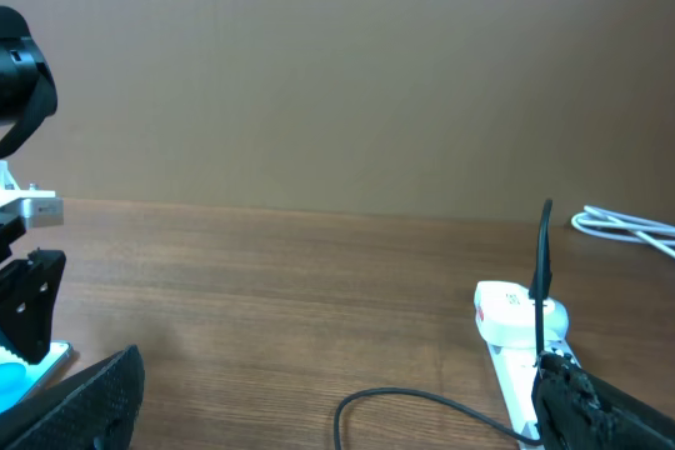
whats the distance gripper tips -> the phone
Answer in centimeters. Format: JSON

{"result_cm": 35.2}

